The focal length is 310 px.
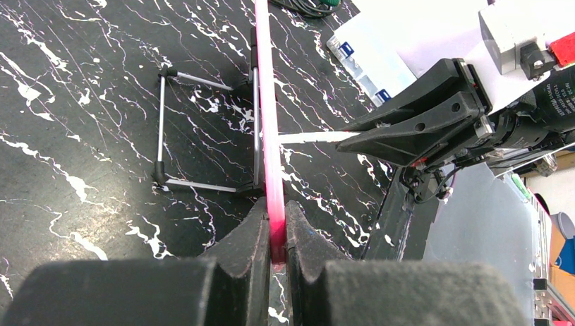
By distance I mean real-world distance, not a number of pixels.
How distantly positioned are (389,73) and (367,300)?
2.220 feet

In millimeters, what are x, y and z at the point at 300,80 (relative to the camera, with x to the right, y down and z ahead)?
(23, -146, 540)

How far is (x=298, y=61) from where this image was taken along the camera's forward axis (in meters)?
0.56

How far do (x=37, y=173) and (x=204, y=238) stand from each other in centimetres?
17.6

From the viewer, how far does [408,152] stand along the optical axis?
306 mm

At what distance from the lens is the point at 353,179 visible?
1.725 feet

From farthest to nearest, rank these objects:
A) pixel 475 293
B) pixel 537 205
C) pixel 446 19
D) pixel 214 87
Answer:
pixel 537 205, pixel 446 19, pixel 214 87, pixel 475 293

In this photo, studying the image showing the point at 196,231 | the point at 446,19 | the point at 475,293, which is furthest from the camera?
the point at 446,19

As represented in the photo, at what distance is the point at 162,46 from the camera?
410 mm

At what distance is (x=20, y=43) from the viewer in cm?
31.4

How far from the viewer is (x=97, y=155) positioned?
12.50 inches

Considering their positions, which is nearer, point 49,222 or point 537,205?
point 49,222

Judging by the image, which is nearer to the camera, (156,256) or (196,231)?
(156,256)

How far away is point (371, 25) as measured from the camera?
661mm

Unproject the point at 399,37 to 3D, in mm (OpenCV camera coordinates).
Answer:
(290, -325, 792)

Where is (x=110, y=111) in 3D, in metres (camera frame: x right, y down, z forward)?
(-0.201, -0.058, 0.341)

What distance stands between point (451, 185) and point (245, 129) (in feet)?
1.69

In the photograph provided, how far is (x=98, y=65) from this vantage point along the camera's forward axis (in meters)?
0.35

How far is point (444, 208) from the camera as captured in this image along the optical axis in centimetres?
65.4

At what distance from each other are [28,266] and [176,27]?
0.34 meters

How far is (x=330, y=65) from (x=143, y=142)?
0.40 m

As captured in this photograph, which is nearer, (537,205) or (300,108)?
(300,108)
